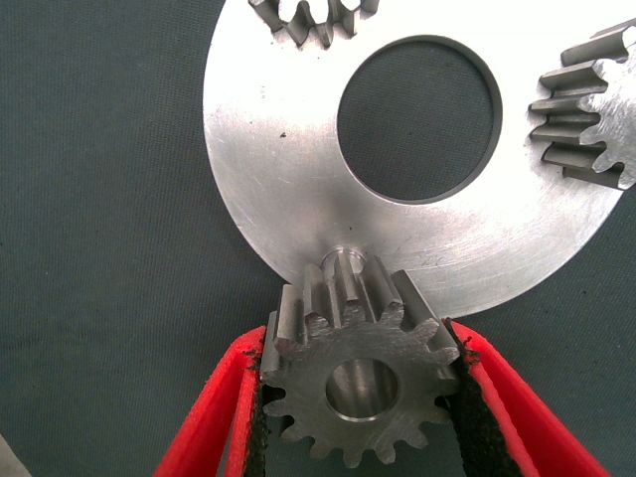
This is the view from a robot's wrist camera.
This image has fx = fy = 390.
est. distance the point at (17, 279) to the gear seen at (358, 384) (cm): 14.8
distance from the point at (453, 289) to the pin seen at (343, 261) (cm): 5.5
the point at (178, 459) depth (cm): 5.9
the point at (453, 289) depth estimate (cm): 13.2
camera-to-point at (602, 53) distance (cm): 9.2
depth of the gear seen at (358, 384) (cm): 8.4
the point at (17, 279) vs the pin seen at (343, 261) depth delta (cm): 5.5
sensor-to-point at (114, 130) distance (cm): 13.1
